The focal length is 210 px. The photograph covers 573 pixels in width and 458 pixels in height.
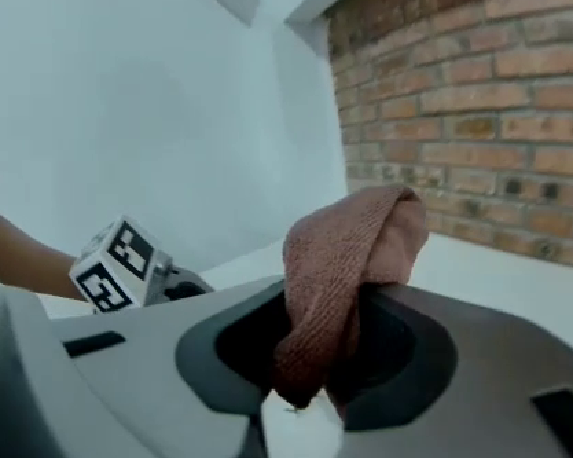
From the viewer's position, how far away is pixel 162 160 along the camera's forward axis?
60.6 cm

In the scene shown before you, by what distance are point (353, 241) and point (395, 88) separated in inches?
21.43

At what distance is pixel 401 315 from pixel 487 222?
0.486 metres

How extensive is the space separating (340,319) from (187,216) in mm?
711

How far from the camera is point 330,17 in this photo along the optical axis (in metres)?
0.457

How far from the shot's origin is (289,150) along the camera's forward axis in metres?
0.615

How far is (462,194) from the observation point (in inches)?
14.83

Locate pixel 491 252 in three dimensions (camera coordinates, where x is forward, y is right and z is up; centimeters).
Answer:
(35.3, 45.4, -8.2)

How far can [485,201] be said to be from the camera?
0.335m

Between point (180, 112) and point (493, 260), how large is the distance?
0.942m

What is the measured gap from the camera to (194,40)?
50.3 cm

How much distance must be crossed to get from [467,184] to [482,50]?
296 mm

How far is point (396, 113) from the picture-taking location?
0.437m

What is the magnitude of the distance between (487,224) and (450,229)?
0.310 feet

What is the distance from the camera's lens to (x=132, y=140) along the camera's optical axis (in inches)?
21.40

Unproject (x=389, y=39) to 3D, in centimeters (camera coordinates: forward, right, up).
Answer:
(34.8, 25.6, 47.4)

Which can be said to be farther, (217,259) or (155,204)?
(217,259)

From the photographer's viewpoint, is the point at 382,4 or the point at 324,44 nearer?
the point at 382,4

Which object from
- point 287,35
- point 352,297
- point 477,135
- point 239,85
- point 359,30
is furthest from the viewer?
point 239,85

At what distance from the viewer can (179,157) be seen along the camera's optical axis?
62.6 cm

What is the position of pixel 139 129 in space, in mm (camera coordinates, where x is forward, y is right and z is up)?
(543, -469, 278)

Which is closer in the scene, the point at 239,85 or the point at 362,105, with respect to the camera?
the point at 362,105

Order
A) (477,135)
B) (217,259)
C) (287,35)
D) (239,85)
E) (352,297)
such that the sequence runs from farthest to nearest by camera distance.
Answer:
(217,259) → (239,85) → (287,35) → (477,135) → (352,297)
